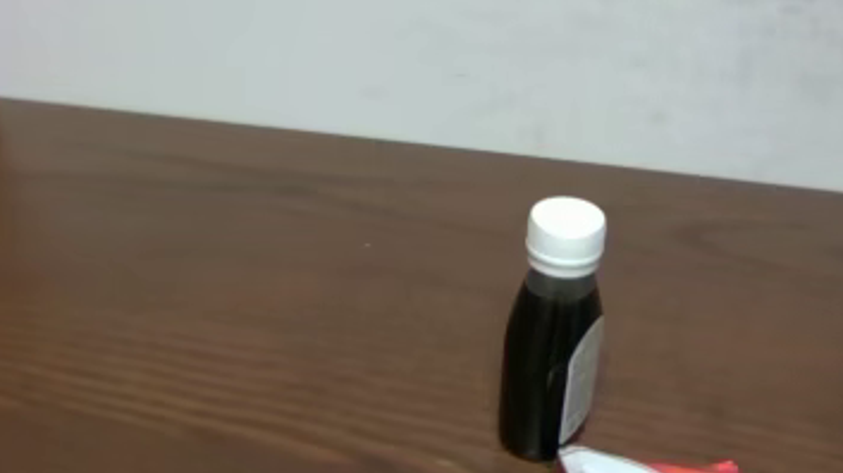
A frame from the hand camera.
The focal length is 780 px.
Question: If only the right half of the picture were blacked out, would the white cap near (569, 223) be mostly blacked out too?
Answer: Yes.

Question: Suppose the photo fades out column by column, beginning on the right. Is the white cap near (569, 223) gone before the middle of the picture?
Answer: Yes.

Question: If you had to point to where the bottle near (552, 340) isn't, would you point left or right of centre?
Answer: Left.

